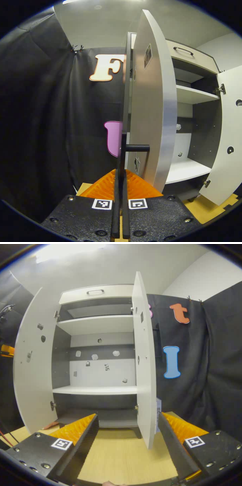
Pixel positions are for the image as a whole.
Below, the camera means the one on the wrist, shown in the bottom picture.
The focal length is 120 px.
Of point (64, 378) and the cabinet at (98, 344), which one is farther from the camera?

cabinet at (98, 344)

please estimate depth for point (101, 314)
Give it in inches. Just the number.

27.3

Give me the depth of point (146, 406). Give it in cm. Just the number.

31.4

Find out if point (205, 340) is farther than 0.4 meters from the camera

yep

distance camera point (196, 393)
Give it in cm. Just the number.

76.9

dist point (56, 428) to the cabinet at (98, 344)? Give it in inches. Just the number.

25.9

